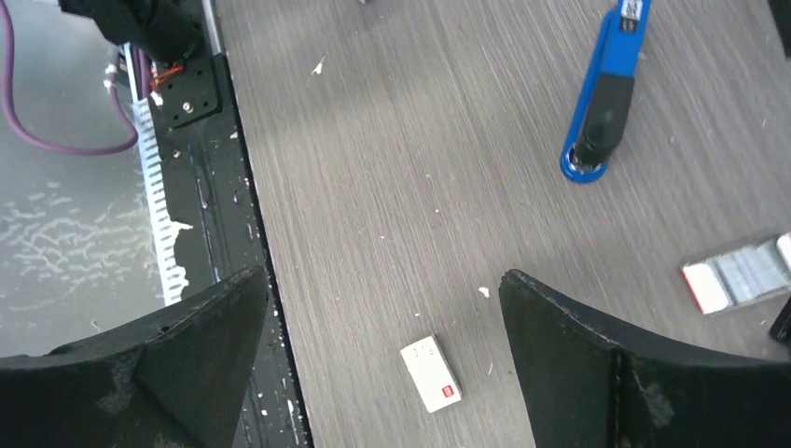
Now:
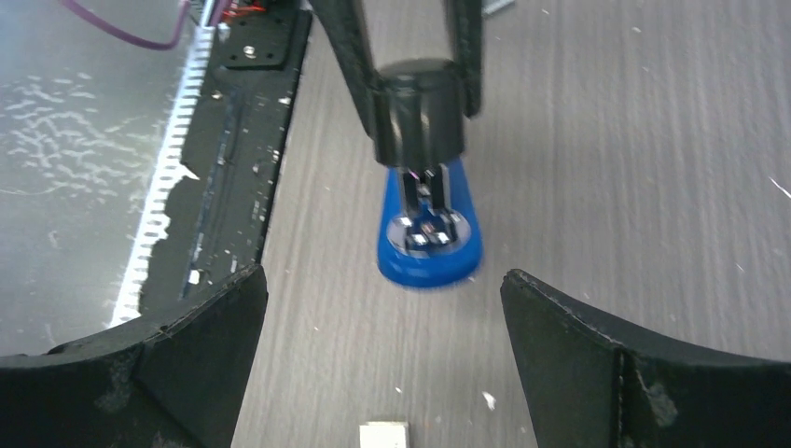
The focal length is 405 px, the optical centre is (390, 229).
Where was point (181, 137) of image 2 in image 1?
[162, 200]
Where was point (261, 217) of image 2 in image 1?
[257, 235]
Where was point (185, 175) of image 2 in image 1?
[180, 228]
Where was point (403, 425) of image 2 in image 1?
[431, 337]
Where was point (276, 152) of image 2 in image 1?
[246, 179]
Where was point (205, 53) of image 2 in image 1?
[149, 123]
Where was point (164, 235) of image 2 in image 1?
[186, 282]
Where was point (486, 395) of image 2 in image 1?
[481, 289]
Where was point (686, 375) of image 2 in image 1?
on the gripper
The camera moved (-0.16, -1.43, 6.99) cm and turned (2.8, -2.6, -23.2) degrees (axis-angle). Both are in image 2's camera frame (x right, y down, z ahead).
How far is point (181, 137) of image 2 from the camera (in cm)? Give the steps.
Same point in image 1: (162, 200)
Lens distortion: small
Without the rotation = (162, 200) rotated by (-2.8, 2.6, 23.2) degrees = (212, 139)
Shift in x = 212 − 181 = 31 px
Pixels from centre = 212 − 390 = -178 px
Depth = (focal length × move right − pixels from centre × move ahead) / shift = (405 × (-0.16) − (-178) × 6.99) / 31 = (-64.8 − (-1244.22)) / 31 = 1179.42 / 31 = 38.0 cm
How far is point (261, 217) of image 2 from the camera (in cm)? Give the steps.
Same point in image 1: (257, 235)
Lens distortion: small
Without the rotation = (257, 235) rotated by (-2.8, 2.6, 23.2) degrees = (281, 206)
Shift in x = 281 − 261 = 20 px
Pixels from centre = 281 − 390 = -109 px
Depth = (focal length × move right − pixels from centre × move ahead) / shift = (405 × (-0.16) − (-109) × 6.99) / 20 = (-64.8 − (-761.91)) / 20 = 697.11 / 20 = 34.9 cm
